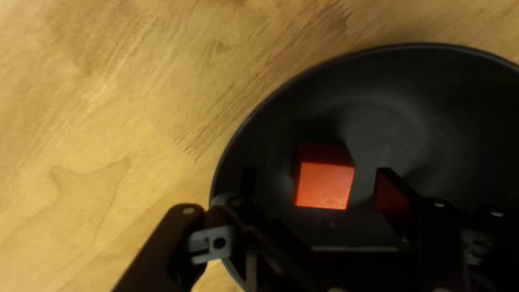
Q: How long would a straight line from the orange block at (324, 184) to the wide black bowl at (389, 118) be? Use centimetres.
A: 5.9cm
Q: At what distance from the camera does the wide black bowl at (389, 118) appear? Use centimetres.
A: 18.4cm
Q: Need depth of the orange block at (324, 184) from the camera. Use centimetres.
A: 17.3cm
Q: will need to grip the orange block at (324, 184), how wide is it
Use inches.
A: 1.3in
